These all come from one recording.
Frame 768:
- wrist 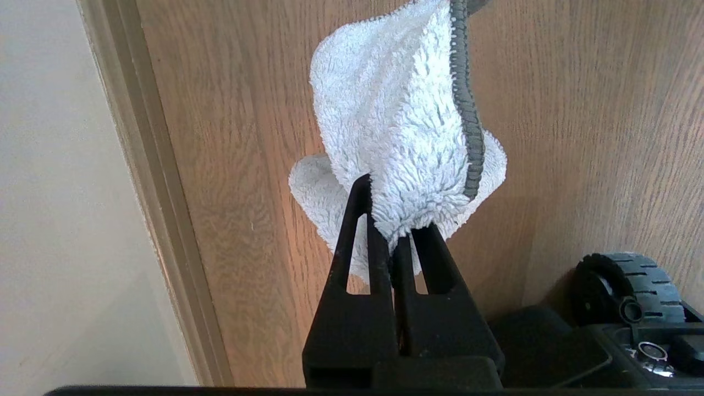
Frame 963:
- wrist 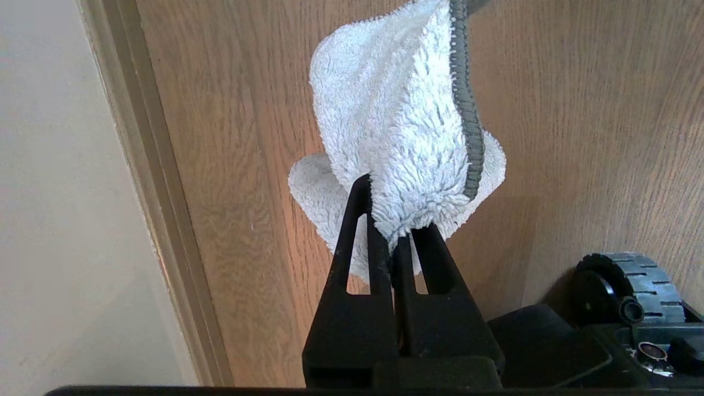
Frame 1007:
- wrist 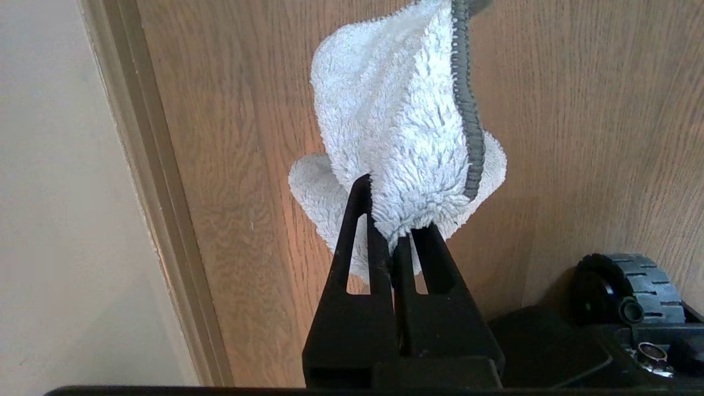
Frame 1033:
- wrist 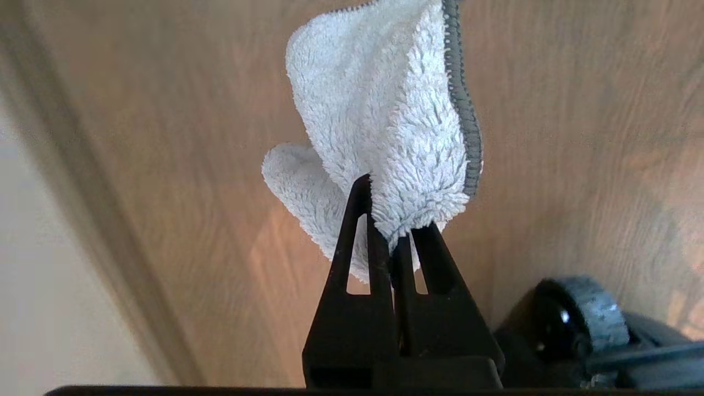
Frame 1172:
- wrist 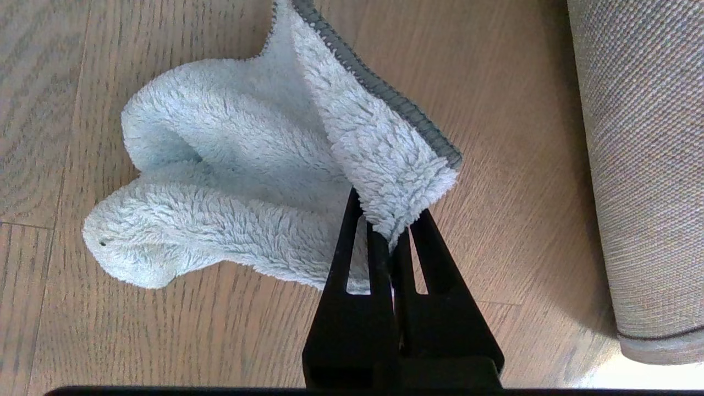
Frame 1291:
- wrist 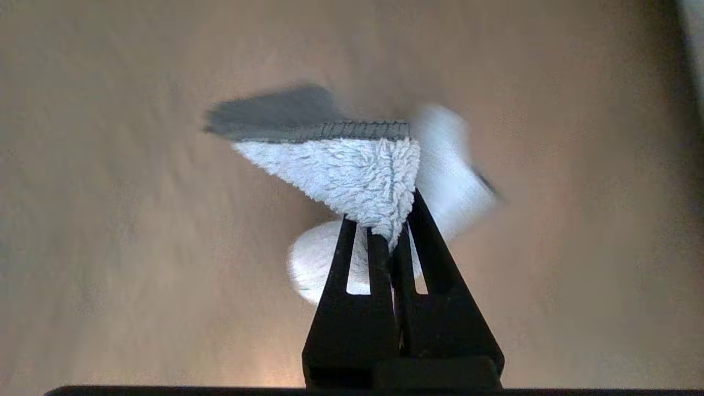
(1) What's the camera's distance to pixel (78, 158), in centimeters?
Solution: 27.3 centimeters
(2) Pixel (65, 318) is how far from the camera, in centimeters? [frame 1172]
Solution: 20.5 centimeters
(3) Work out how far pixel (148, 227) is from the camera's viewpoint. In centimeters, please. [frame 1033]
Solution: 45.2 centimeters
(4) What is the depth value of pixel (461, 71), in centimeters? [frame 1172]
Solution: 25.2 centimeters
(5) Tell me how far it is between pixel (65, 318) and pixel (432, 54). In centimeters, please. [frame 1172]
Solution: 28.0 centimeters
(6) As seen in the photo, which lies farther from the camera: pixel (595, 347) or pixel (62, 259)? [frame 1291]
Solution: Pixel (595, 347)
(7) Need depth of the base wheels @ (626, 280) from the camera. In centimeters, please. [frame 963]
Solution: 43.3 centimeters
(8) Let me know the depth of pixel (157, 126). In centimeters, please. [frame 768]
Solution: 44.0 centimeters
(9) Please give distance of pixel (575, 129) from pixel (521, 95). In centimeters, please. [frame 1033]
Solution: 9.6 centimeters
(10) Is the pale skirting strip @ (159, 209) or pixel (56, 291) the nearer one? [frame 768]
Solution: Pixel (56, 291)
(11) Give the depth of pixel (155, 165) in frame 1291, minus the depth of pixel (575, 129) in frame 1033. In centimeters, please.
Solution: -18.5 centimeters
